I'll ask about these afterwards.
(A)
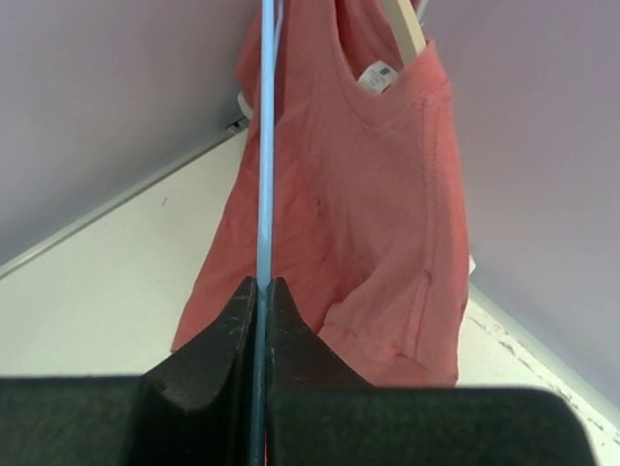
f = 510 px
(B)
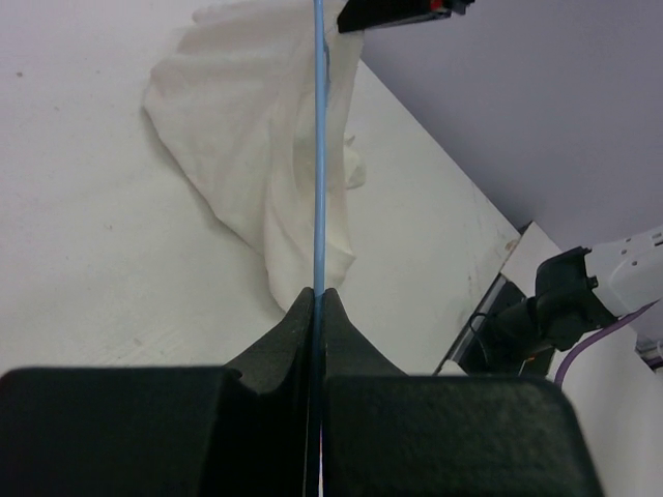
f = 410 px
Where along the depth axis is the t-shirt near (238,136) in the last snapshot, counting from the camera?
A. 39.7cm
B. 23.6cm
A
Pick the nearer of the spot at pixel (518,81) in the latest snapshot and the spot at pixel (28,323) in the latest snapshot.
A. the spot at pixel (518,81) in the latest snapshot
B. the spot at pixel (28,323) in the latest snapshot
B
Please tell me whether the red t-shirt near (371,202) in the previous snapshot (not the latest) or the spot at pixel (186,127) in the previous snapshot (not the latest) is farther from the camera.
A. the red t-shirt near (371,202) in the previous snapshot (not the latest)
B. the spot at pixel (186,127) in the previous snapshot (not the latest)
B
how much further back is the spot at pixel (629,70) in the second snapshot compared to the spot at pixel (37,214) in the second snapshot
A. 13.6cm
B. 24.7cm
B
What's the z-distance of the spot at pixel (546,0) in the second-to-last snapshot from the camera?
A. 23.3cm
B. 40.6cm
B
